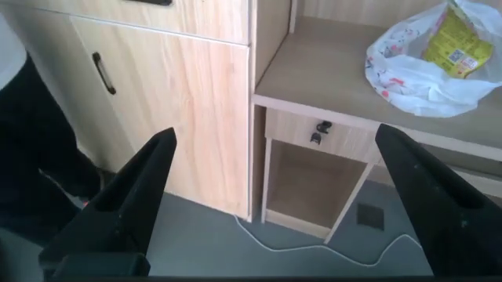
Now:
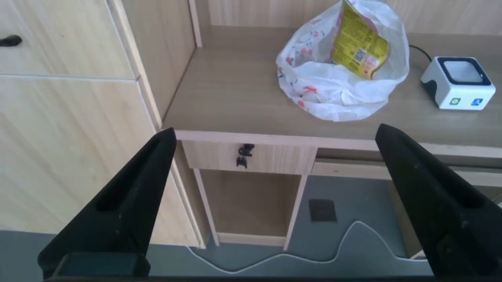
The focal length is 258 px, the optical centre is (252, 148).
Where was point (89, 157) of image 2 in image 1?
[184, 111]
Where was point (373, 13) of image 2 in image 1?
[479, 17]
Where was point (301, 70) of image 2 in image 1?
[393, 61]
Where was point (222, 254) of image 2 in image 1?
[265, 231]
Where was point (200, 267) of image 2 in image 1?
[243, 238]
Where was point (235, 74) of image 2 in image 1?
[323, 60]
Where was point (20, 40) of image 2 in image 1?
[171, 1]
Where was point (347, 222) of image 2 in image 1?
[395, 233]
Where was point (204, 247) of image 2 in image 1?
[250, 220]
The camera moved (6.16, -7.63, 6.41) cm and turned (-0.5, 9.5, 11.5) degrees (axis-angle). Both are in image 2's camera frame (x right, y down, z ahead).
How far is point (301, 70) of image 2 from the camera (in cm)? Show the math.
Same point in image 1: (393, 61)
Lens distortion: small
Without the rotation = (393, 61) rotated by (0.5, -9.5, -11.5) degrees = (324, 44)
Shift in y = 44 - 70 = -26 px
Pixels from centre = 44 - 148 = -104 px
Depth = (focal length · move down - pixels from centre · move ahead) / shift = (258 · (-7.63) - (-104) · 6.41) / (-26) = (-1968.54 - (-666.64)) / (-26) = -1301.9 / (-26) = 50.1 cm
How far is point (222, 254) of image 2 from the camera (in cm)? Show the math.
Same point in image 1: (265, 231)
Lens distortion: small
Without the rotation = (265, 231) rotated by (0.5, -9.5, -11.5) degrees = (238, 229)
Shift in y = 229 - 254 = -25 px
Pixels from centre = 229 - 148 = 81 px
Depth = (focal length · move down - pixels from centre · move ahead) / shift = (258 · (-7.63) - 81 · 6.41) / (-25) = (-1968.54 - 519.21) / (-25) = -2487.75 / (-25) = 99.5 cm
